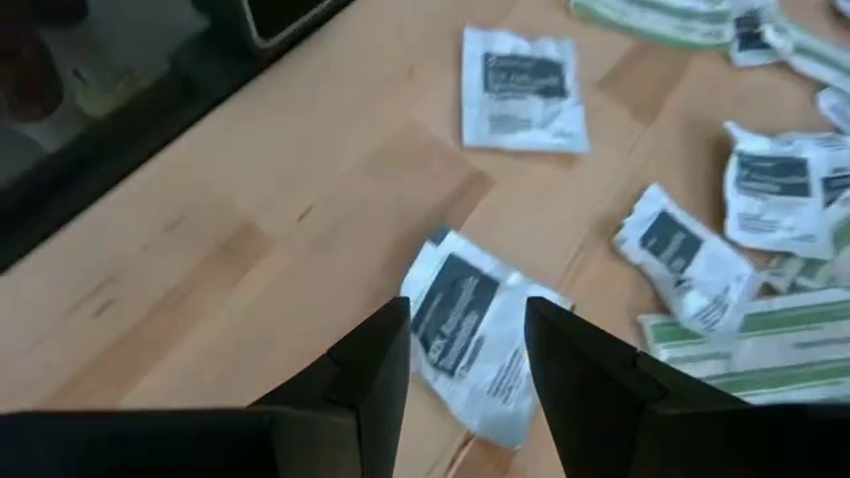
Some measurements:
<question>Please estimate how far the green-striped packet at column 688, row 24 lies ahead of the gripper tips along its pointing axis. Answer in inches. A rough figure will do.</question>
<answer>6 inches</answer>
<question>Please say distance from gripper finger tip until the white square packet at column 523, row 106. Answer in inches. A rough figure will do.</question>
<answer>4 inches</answer>
<question>how far to strafe and how far to raise or lower to aim at the green-striped packet at column 688, row 24
Answer in inches. A rough figure will do.</question>
<answer>5 inches right and 3 inches up</answer>
